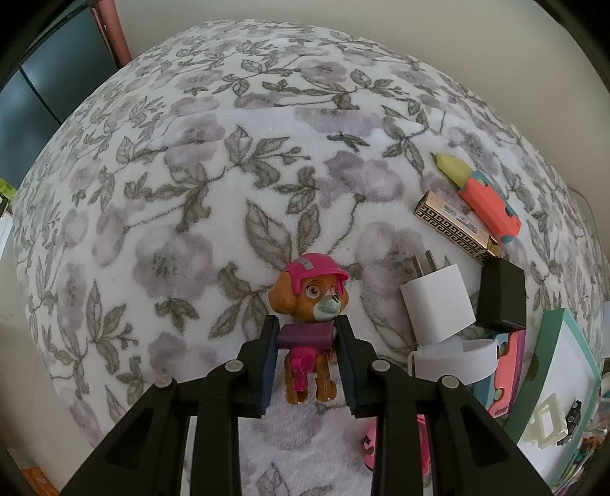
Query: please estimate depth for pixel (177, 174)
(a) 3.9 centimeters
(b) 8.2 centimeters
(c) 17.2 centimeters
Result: (c) 17.2 centimeters
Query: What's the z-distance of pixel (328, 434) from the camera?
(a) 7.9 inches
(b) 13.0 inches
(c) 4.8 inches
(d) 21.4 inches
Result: (c) 4.8 inches
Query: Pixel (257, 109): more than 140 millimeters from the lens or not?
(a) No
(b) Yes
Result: (b) Yes
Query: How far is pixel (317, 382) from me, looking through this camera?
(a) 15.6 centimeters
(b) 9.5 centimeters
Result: (b) 9.5 centimeters
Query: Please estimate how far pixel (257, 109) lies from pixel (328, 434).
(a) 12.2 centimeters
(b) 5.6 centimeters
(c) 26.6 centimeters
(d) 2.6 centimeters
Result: (c) 26.6 centimeters
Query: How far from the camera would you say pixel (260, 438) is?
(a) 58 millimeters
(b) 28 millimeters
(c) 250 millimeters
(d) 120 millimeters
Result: (d) 120 millimeters
